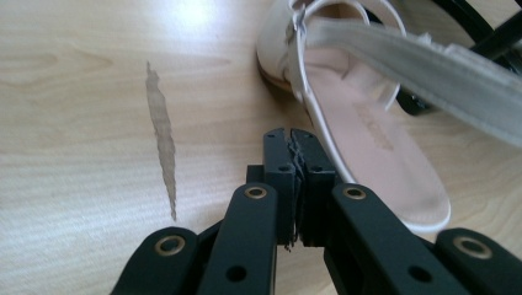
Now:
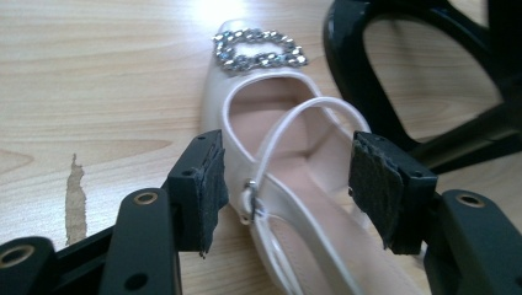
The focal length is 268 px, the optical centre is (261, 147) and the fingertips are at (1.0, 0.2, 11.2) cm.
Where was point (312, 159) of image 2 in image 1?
[347, 76]
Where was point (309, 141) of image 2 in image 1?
[349, 64]
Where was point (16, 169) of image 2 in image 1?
[98, 69]
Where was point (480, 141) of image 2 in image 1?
[505, 48]
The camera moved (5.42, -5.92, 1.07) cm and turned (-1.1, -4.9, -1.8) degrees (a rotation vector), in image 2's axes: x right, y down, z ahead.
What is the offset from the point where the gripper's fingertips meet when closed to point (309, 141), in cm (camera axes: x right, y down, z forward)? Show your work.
Same point in image 1: (349, 64)
Lens distortion: small
Without the rotation = (349, 64) rotated by (1.1, 4.9, 1.8) degrees = (379, 59)
Parallax in y = 59 - 141 = -82 px
Pixels from centre = 59 - 147 = -88 px
Depth = (focal length × move down - pixels from centre × move ahead) / parallax = (268 × (-5.92) - (-88) × 1.07) / (-82) = (-1586.56 - (-94.16)) / (-82) = -1492.4 / (-82) = 18.2 cm
Right of the camera = (x - centre x) × depth / focal length = (309 - 261) × 18.2 / 268 = 3.3 cm
Down from the camera = (y - centre y) × depth / focal length = (141 - 147) × 18.2 / 268 = -0.4 cm
Offset = (right, down, depth) - fingertips = (3.3, -0.4, 18.2) - (1.0, 0.2, 11.2) = (2.3, -0.6, 7.0) cm
Between the fingers? no
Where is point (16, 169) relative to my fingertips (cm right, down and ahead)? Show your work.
Same point in image 1: (98, 69)
Lens distortion: small
Without the rotation = (98, 69) rotated by (1.1, 4.9, 1.8) degrees = (130, 63)
Parallax in x = 130 - 16 = 114 px
Pixels from centre = 130 - 261 = -131 px
Depth = (focal length × move right - pixels from centre × move ahead) / parallax = (268 × 5.42 - (-131) × 1.07) / 114 = (1452.56 - (-140.17)) / 114 = 1592.73 / 114 = 14.0 cm
Right of the camera = (x - centre x) × depth / focal length = (16 - 261) × 14.0 / 268 = -12.8 cm
Down from the camera = (y - centre y) × depth / focal length = (169 - 147) × 14.0 / 268 = 1.1 cm
Offset = (right, down, depth) - fingertips = (-12.8, 1.1, 14.0) - (1.0, 0.2, 11.2) = (-13.8, 0.9, 2.8) cm
Between the fingers? no
